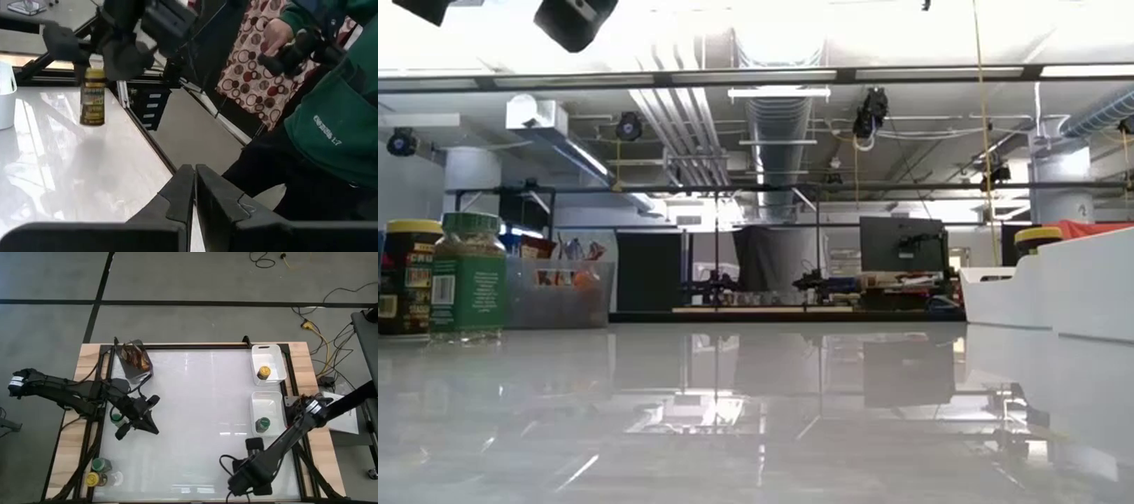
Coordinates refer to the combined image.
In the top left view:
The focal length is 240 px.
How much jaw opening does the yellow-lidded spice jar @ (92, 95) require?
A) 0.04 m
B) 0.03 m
A
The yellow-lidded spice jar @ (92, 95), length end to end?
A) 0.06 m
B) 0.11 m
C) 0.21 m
B
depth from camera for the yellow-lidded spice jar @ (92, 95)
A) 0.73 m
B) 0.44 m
B
